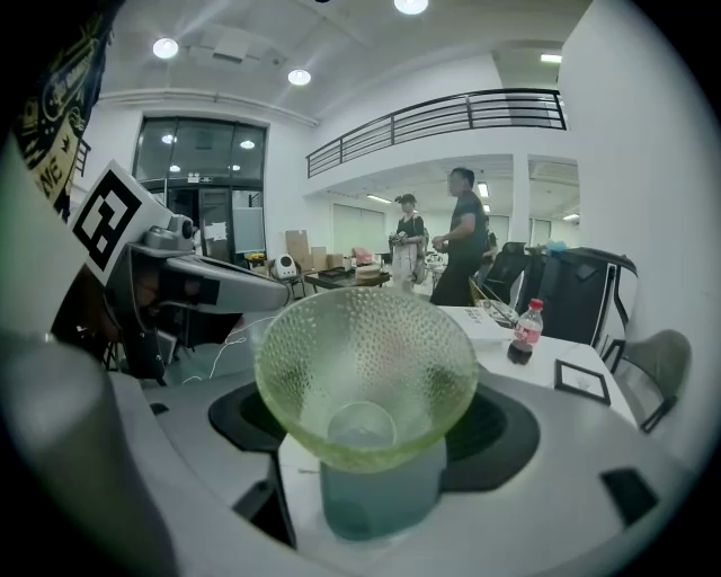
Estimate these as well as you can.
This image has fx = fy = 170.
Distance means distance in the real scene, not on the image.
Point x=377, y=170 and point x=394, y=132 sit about 0.91m from each other.
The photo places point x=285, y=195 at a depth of 4.58m.
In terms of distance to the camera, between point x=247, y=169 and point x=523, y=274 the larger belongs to point x=247, y=169.
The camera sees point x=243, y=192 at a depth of 4.03m.
